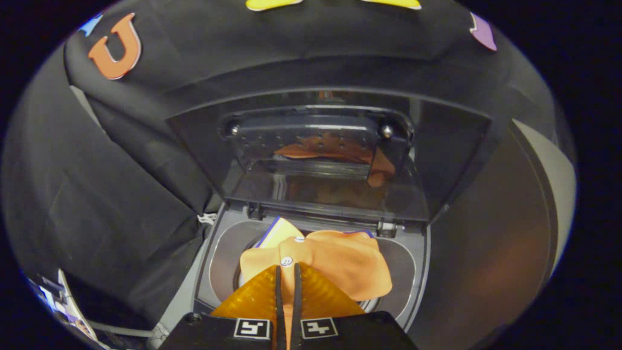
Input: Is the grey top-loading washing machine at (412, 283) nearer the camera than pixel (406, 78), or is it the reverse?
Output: The grey top-loading washing machine at (412, 283)
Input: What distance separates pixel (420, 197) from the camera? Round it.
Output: Approx. 0.21 metres
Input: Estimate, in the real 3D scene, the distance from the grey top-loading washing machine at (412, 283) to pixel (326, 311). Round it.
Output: Approx. 0.22 metres
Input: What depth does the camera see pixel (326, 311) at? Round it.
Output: Approx. 0.07 metres
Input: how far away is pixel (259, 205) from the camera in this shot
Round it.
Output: Approx. 0.32 metres
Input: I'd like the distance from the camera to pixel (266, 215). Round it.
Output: Approx. 0.33 metres
